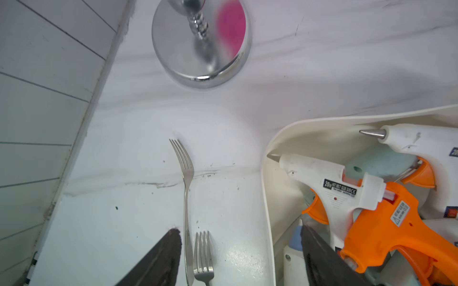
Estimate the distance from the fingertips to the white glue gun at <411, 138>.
approximately 18.9 cm
